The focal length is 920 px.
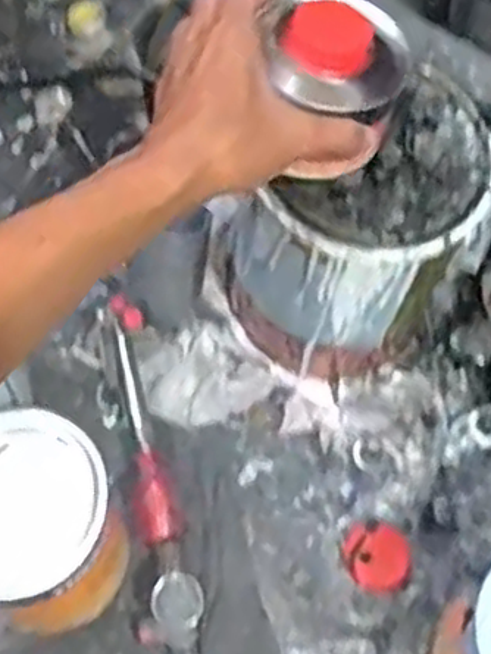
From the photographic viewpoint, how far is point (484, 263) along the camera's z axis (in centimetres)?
79.8

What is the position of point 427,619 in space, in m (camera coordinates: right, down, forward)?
(0.119, 0.190, 0.639)

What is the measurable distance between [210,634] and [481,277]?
36.8 centimetres

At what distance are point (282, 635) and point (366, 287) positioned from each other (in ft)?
0.80

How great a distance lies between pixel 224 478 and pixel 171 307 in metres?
0.14

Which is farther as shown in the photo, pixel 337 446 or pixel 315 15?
pixel 337 446

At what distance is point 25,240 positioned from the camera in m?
0.37

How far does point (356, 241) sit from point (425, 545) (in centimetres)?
25.5

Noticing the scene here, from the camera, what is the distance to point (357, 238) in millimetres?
571

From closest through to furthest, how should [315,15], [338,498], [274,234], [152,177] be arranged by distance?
[152,177], [315,15], [274,234], [338,498]

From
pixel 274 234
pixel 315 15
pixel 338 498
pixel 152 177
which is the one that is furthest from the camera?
pixel 338 498

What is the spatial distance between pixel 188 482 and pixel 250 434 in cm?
6.3

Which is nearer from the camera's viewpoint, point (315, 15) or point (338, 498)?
point (315, 15)

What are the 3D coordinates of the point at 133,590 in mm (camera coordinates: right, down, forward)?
(-78, 179, 660)

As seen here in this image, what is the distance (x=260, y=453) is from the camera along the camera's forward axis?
0.73 metres

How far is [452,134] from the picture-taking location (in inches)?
23.96

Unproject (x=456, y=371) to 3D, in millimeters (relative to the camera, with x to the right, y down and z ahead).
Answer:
(172, 34, 767)

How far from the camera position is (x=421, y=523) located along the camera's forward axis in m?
0.71

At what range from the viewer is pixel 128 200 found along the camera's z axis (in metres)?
0.40

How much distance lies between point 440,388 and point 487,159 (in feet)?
0.74

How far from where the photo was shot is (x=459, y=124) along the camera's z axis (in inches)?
24.06

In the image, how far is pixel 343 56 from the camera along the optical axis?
51.4 cm
